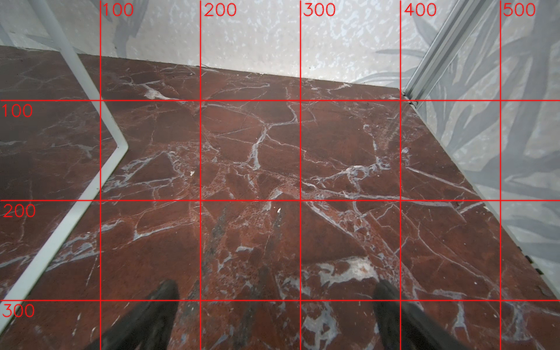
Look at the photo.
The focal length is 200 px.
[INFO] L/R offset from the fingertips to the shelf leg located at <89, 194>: 17.2 cm to the left
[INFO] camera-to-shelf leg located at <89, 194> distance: 18.6 cm
